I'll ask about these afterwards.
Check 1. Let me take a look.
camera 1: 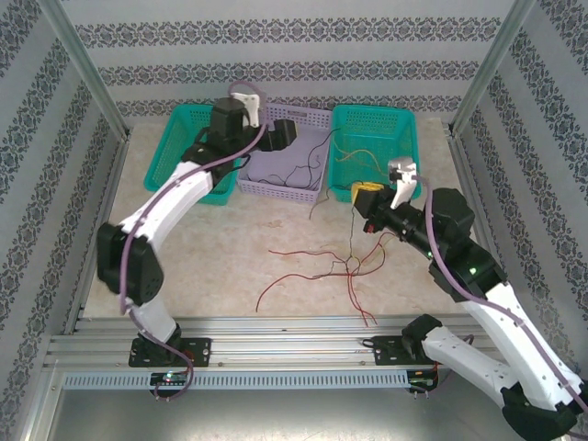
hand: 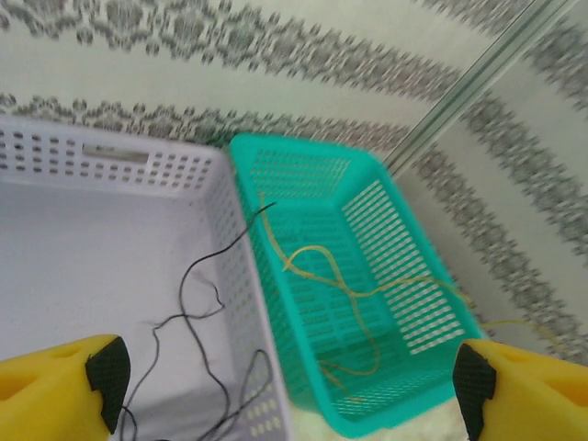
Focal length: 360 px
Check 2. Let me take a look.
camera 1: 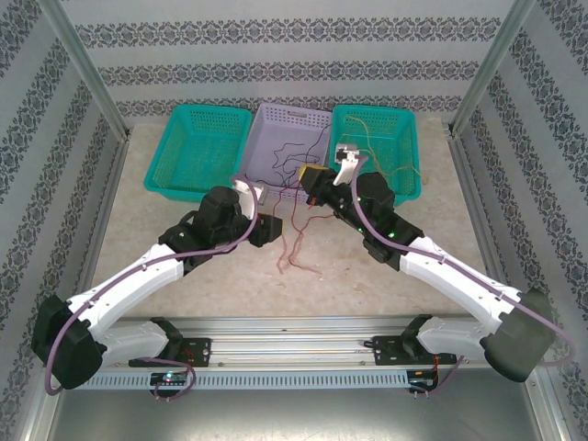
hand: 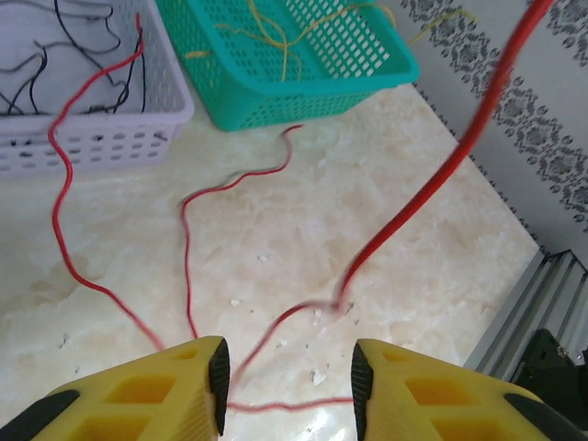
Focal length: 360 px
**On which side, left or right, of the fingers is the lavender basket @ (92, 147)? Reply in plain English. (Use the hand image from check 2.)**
For alignment with the lavender basket @ (92, 147), the direction of travel is left.

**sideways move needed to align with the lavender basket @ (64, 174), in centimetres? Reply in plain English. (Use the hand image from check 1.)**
Measured left/right from the fingertips, the lavender basket @ (64, 174) sits 25 centimetres left.

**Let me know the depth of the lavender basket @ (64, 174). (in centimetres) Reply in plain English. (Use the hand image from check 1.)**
The range from the camera to the lavender basket @ (64, 174) is 40 centimetres.

